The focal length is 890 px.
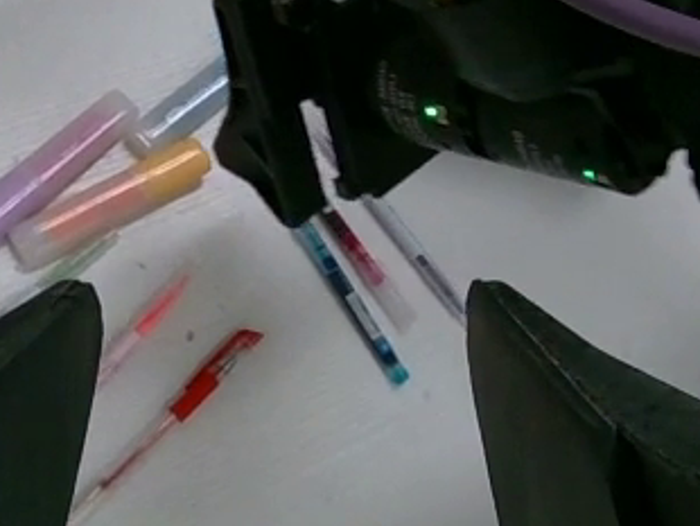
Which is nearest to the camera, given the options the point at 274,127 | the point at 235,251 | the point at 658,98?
the point at 658,98

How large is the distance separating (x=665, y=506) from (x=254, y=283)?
0.445 meters

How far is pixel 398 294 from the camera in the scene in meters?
0.538

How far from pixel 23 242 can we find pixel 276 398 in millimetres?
160

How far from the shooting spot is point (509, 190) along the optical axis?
0.590 meters

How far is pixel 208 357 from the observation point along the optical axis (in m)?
0.484

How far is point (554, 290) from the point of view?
22.86 inches

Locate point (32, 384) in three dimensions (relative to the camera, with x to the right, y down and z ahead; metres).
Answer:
(-0.041, 0.016, 0.113)

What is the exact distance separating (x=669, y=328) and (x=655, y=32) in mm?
438

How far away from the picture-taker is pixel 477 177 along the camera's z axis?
1.916 feet

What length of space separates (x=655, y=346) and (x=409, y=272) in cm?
18.2

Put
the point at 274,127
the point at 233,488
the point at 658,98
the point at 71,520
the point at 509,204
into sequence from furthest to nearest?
1. the point at 509,204
2. the point at 233,488
3. the point at 71,520
4. the point at 274,127
5. the point at 658,98

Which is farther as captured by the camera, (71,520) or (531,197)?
(531,197)

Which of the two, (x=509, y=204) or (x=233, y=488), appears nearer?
(x=233, y=488)

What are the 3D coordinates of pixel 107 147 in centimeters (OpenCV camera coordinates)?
(-13.8, -6.6, 49.4)

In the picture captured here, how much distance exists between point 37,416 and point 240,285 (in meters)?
0.388

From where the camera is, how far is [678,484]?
66 millimetres

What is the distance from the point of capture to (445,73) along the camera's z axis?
28.8 centimetres

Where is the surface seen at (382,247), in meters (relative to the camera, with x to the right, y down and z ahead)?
(0.020, -0.010, 0.544)

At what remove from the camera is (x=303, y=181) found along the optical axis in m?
0.352

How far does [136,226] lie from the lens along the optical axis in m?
0.489

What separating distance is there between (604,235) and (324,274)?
0.209 metres

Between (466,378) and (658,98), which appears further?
(466,378)
